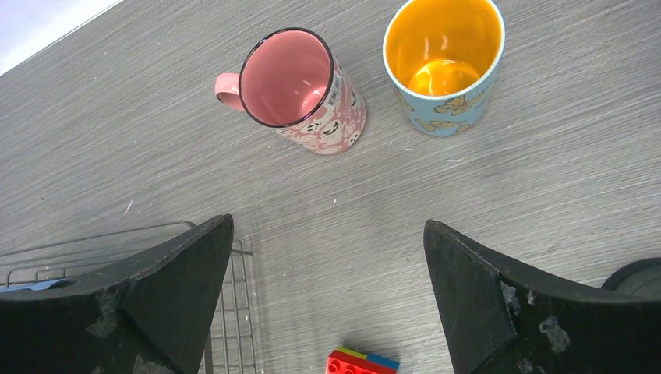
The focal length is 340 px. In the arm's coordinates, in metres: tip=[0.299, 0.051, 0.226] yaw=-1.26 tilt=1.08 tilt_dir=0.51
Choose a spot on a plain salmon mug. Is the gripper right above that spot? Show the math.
Plain salmon mug: at (292, 89)
Spot straight below the gripper: (403, 235)
Gap right in the picture ≈ -0.095 m
Gap up in the picture ≈ 0.144 m
Picture right, in the arm's axes = (cos(yaw), sin(yaw)) = (cos(-1.26), sin(-1.26)) = (0.306, -0.952)
Picture up, in the arm's axes = (-sin(yaw), cos(yaw)) = (0.952, 0.306)
Move = gap right × picture right + gap up × picture up = -0.095 × (0.306, -0.952) + 0.144 × (0.952, 0.306) = (0.108, 0.135) m
New position = tip + move = (0.299, 0.051) + (0.108, 0.135) = (0.407, 0.186) m
Distance to move = √(0.108² + 0.135²) = 0.173 m
Lined up (within 0.02 m)? 0.173 ≥ 0.02, so no
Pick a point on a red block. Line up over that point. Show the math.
Red block: at (341, 358)
Spot straight below the gripper: (403, 235)
Gap right in the picture ≈ -0.057 m
Gap up in the picture ≈ -0.116 m
Picture right, in the arm's axes = (cos(yaw), sin(yaw)) = (cos(-1.26), sin(-1.26)) = (0.306, -0.952)
Picture up, in the arm's axes = (-sin(yaw), cos(yaw)) = (0.952, 0.306)
Move = gap right × picture right + gap up × picture up = -0.057 × (0.306, -0.952) + (-0.116) × (0.952, 0.306) = (-0.128, 0.019) m
New position = tip + move = (0.299, 0.051) + (-0.128, 0.019) = (0.171, 0.070) m
Distance to move = √((-0.128)² + 0.019²) = 0.129 m
Lined up before the move (within 0.02 m)? 0.129 ≥ 0.02, so no
